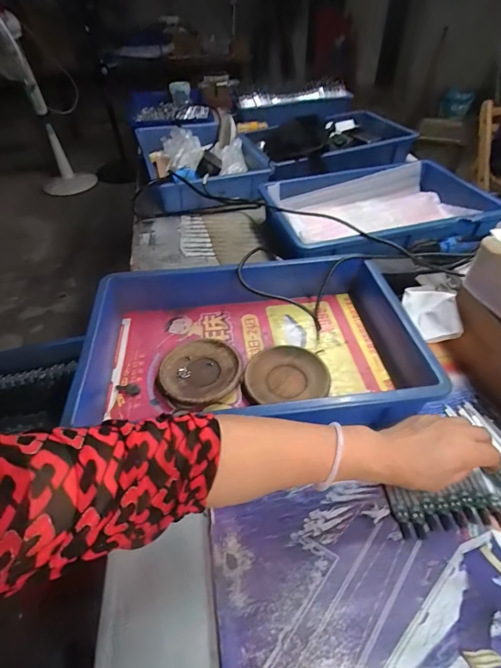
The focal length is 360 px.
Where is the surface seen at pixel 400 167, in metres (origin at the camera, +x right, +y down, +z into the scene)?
(0.348, -0.387, 0.835)

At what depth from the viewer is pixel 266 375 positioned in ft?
1.64

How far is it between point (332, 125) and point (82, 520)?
3.679 ft

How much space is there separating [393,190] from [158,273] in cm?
61.2

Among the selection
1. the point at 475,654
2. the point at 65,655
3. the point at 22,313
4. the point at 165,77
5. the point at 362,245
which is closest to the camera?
the point at 475,654

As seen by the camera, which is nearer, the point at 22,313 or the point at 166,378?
the point at 166,378

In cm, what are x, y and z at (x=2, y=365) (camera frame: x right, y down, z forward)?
(-48.1, 6.1, 69.7)

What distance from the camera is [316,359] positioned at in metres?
0.51

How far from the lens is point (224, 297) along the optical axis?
60.8 cm

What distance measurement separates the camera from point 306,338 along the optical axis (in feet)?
1.83

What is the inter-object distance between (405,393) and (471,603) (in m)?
0.20

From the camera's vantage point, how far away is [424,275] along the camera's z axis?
0.62 metres

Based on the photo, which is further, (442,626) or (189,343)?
(189,343)

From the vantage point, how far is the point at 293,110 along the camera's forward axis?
1.31m

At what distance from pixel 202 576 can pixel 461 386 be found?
400mm

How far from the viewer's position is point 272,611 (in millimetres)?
327

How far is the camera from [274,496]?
401 mm

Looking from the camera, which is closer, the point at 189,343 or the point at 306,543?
the point at 306,543

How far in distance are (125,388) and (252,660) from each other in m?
0.33

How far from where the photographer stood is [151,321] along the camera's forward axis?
0.58m

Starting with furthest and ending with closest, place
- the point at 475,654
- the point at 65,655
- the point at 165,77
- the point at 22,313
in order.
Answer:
the point at 165,77
the point at 22,313
the point at 65,655
the point at 475,654

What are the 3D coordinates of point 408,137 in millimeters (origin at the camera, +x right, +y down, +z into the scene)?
(424, -525, 962)

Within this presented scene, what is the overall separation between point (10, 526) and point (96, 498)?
0.157 ft
